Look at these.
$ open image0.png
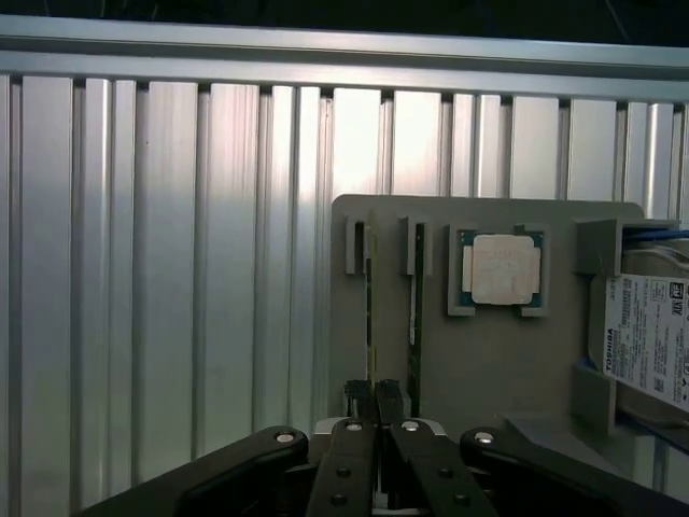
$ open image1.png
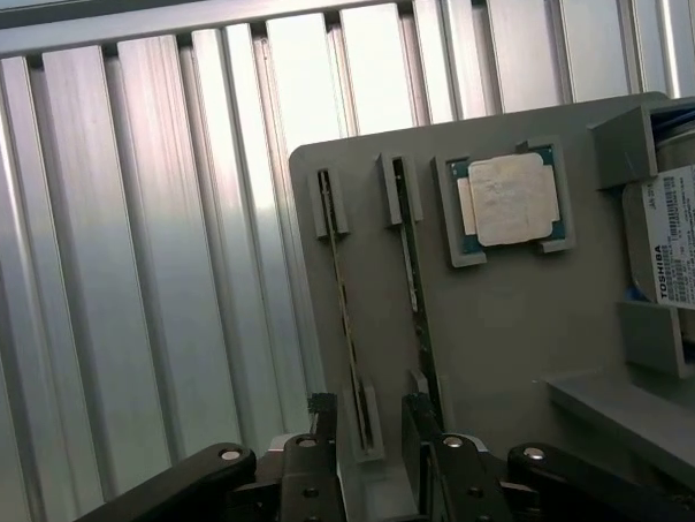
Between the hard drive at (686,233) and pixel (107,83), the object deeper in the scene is pixel (107,83).
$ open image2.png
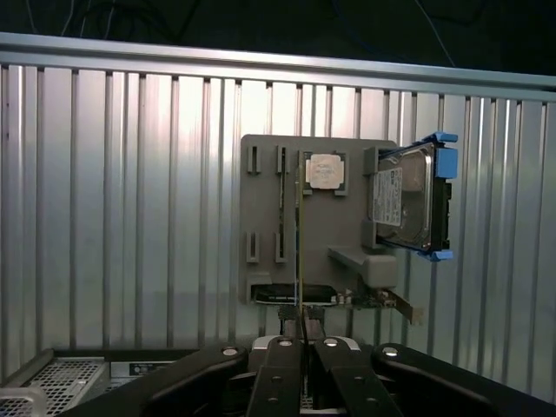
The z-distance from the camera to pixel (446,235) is 31.2 cm.
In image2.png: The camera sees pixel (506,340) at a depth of 49.3 cm.
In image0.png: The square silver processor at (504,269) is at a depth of 26.2 cm.
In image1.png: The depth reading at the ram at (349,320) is 23.4 cm.
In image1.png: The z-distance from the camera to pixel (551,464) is 9.5 cm.
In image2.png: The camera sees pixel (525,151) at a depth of 49.1 cm.
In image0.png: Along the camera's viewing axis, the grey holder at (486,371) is 27.6 cm out.
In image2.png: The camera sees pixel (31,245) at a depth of 41.6 cm.
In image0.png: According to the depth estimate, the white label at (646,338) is 22.2 cm from the camera.
